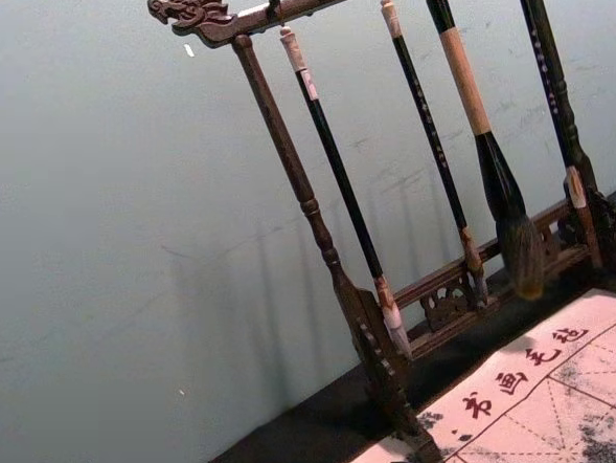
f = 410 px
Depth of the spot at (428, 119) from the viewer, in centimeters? ~25.8 cm
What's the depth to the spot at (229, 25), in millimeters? ~199 mm
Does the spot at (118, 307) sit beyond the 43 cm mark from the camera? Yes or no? no
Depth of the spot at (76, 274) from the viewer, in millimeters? ~279 mm
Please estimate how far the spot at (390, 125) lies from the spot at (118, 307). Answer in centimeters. ~25.8 cm
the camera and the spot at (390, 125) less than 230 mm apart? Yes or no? no
